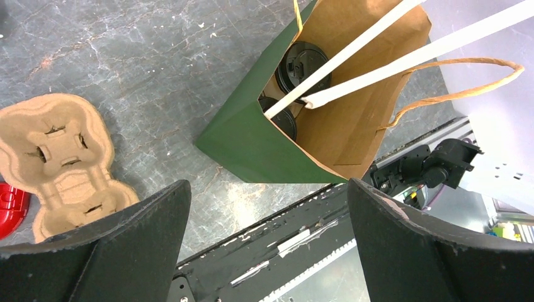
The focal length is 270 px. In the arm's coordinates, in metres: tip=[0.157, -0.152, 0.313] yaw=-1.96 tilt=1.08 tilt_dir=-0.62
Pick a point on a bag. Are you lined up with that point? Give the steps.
Bag: pixel (330, 155)
Where the gripper would land if lowered vertically: (190, 190)
Error right in the image ≈ 0.118 m
Error up in the image ≈ 0.036 m
Image right, in the arm's axes = (cos(yaw), sin(yaw)) = (cos(-1.96), sin(-1.96)) = (-0.379, -0.925)
Image up, in the arm's axes = (-sin(yaw), cos(yaw)) = (0.925, -0.379)
Move = error right × image right + error up × image up = 0.118 × (-0.379, -0.925) + 0.036 × (0.925, -0.379) = (-0.011, -0.123) m
Target = tip + move = (0.157, -0.152) + (-0.011, -0.123) = (0.146, -0.275) m
Distance to move = √((-0.011)² + (-0.123)²) = 0.123 m
Lined up (within 0.02 m)? 0.123 ≥ 0.02, so no
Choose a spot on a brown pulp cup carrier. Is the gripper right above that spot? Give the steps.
Brown pulp cup carrier: pixel (56, 146)
Where the gripper would land if lowered vertically: (190, 190)
Error right in the image ≈ -0.171 m
Error up in the image ≈ 0.054 m
Image right, in the arm's axes = (cos(yaw), sin(yaw)) = (cos(-1.96), sin(-1.96)) = (-0.379, -0.925)
Image up, in the arm's axes = (-sin(yaw), cos(yaw)) = (0.925, -0.379)
Move = error right × image right + error up × image up = -0.171 × (-0.379, -0.925) + 0.054 × (0.925, -0.379) = (0.115, 0.138) m
Target = tip + move = (0.157, -0.152) + (0.115, 0.138) = (0.272, -0.014) m
Distance to move = √(0.115² + 0.138²) = 0.180 m
Lined up (within 0.02 m)? 0.180 ≥ 0.02, so no
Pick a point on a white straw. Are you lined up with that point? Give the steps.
White straw: pixel (417, 55)
Where the gripper would land if lowered vertically: (190, 190)
Error right in the image ≈ 0.140 m
Error up in the image ≈ 0.110 m
Image right, in the arm's axes = (cos(yaw), sin(yaw)) = (cos(-1.96), sin(-1.96)) = (-0.379, -0.925)
Image up, in the arm's axes = (-sin(yaw), cos(yaw)) = (0.925, -0.379)
Move = error right × image right + error up × image up = 0.140 × (-0.379, -0.925) + 0.110 × (0.925, -0.379) = (0.049, -0.171) m
Target = tip + move = (0.157, -0.152) + (0.049, -0.171) = (0.206, -0.323) m
Distance to move = √(0.049² + (-0.171)²) = 0.178 m
Lined up (within 0.02 m)? 0.178 ≥ 0.02, so no
